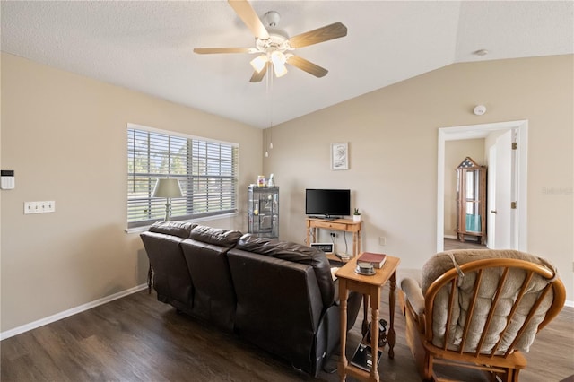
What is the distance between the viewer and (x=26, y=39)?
202 cm

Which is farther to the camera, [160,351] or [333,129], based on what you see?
[333,129]

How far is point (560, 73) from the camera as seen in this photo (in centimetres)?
286

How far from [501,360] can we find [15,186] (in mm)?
3880

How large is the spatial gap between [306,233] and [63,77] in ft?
12.8

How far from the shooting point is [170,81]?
2.92 metres

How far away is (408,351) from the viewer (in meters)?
2.01

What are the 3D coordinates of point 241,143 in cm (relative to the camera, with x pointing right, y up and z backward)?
(-87, 90, -470)

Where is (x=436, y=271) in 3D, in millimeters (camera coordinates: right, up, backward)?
(849, -456, -1394)

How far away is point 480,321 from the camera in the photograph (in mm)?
1347

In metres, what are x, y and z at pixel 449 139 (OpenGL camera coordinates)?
(3.76, 1.19, -5.66)

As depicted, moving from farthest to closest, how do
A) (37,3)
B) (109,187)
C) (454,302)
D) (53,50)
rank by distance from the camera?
1. (109,187)
2. (53,50)
3. (37,3)
4. (454,302)

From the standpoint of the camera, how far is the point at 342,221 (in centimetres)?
396

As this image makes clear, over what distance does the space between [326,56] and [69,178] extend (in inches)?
121

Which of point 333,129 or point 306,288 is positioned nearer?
point 306,288

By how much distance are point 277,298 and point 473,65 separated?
12.5ft

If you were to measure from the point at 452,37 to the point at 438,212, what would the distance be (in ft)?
7.15

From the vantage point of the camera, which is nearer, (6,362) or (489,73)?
(6,362)

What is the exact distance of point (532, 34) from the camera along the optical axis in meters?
2.54

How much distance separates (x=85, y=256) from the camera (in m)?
2.64

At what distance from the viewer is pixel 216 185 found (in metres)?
4.34

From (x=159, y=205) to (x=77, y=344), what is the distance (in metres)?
1.74

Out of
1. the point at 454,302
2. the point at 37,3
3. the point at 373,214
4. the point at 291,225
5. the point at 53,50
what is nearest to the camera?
the point at 454,302
